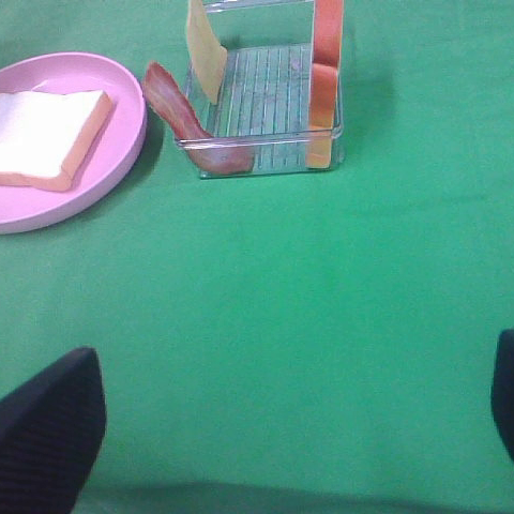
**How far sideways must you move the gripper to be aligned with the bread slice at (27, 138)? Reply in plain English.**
The lateral offset of the bread slice at (27, 138) from the gripper fingertips is 208 millimeters left.

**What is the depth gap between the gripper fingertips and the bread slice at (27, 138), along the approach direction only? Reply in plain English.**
The remaining forward travel before the fingers are even with the bread slice at (27, 138) is 349 millimeters.

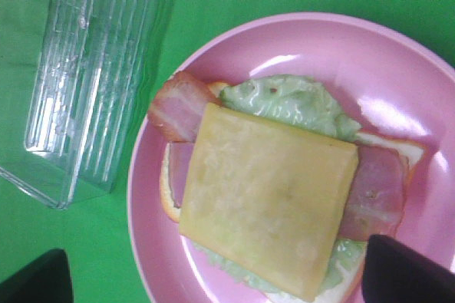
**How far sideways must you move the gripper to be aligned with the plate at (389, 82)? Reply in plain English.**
The lateral offset of the plate from the gripper fingertips is 90 millimeters right.

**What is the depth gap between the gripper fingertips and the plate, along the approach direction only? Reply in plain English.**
The remaining forward travel before the fingers are even with the plate is 90 millimeters.

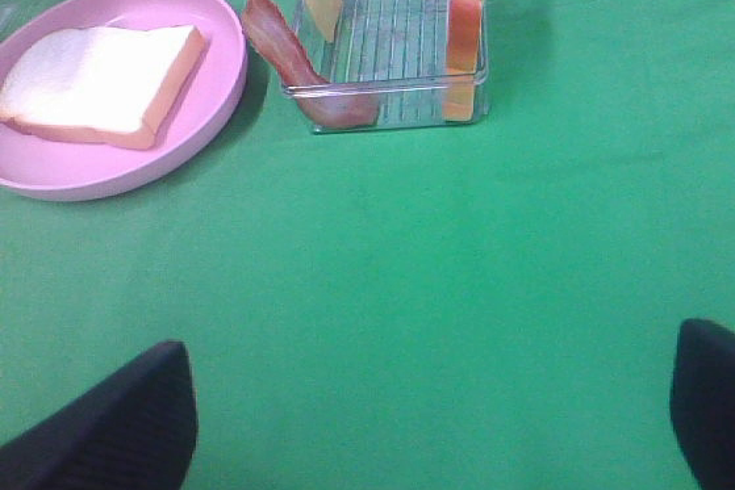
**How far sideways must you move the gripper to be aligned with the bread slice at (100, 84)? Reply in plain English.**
The lateral offset of the bread slice at (100, 84) from the gripper fingertips is 208 millimeters left.

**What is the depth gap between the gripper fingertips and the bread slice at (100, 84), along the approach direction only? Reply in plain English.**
The remaining forward travel before the fingers are even with the bread slice at (100, 84) is 349 millimeters.

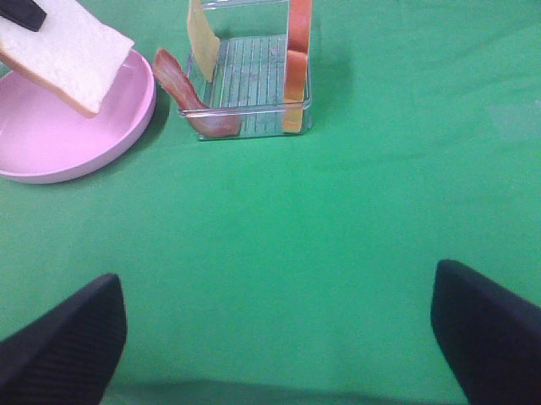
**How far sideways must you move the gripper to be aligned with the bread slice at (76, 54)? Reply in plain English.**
The lateral offset of the bread slice at (76, 54) from the gripper fingertips is 170 millimeters left.

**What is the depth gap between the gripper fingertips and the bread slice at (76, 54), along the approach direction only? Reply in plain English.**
The remaining forward travel before the fingers are even with the bread slice at (76, 54) is 308 millimeters.

